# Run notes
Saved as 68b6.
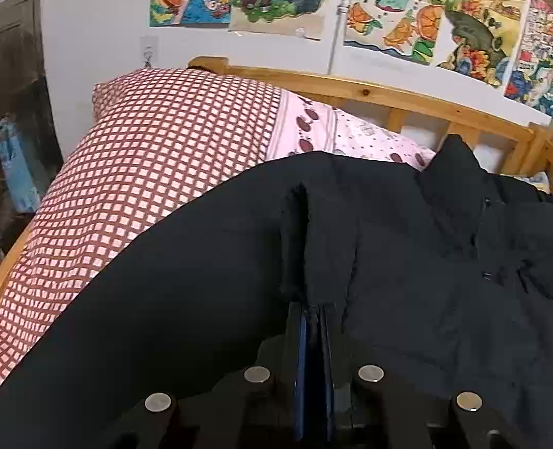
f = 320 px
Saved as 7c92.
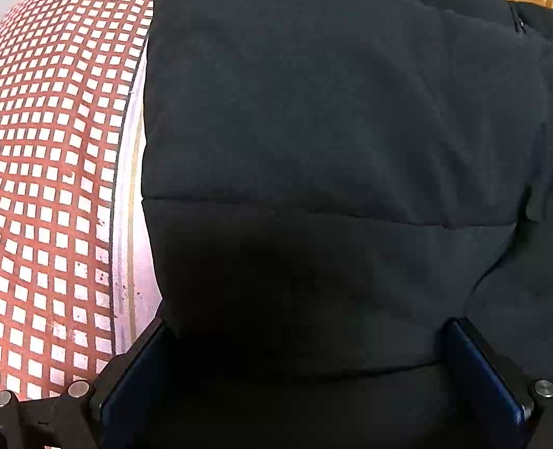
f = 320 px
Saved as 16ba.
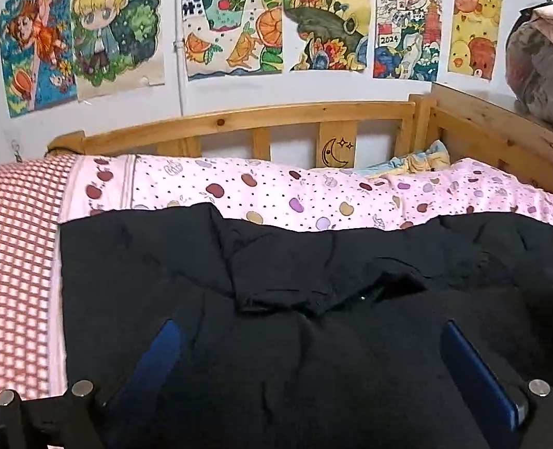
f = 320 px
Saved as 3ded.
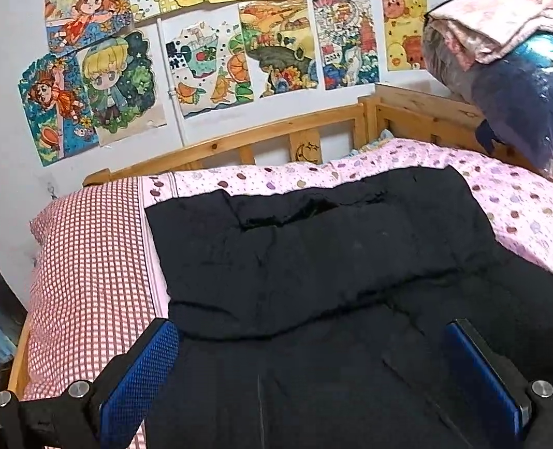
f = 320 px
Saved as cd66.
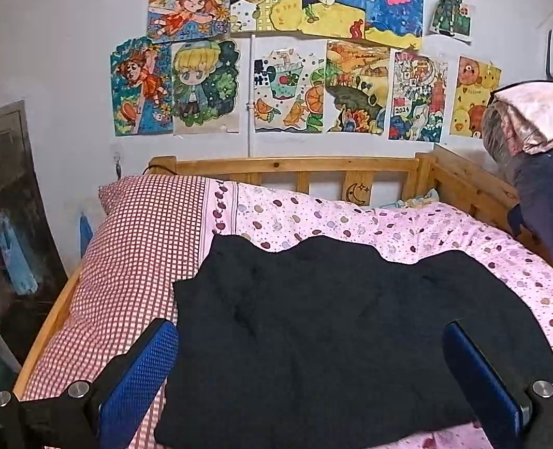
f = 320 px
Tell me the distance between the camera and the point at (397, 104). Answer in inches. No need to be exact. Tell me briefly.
47 in or so.
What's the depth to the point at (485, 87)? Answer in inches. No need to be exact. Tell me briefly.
45 in from the camera.
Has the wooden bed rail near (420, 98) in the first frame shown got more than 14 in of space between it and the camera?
yep
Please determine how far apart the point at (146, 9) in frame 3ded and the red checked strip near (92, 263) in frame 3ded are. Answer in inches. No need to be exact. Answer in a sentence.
They're about 35 in apart.
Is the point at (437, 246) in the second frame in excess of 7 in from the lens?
nope
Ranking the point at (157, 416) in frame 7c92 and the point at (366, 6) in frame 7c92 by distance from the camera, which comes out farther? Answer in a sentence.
The point at (366, 6) in frame 7c92 lies farther out.
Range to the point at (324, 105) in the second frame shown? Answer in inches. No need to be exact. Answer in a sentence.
I'd estimate 4 in.
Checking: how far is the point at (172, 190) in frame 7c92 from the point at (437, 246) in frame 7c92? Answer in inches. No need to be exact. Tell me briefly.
About 4 in, straight-line.
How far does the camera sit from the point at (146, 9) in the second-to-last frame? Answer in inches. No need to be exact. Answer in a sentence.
The camera is 33 in from the point at (146, 9) in the second-to-last frame.
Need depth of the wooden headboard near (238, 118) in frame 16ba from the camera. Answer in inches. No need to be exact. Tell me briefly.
Maybe 32 in.
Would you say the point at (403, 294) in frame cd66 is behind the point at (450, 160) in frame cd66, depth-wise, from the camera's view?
nope
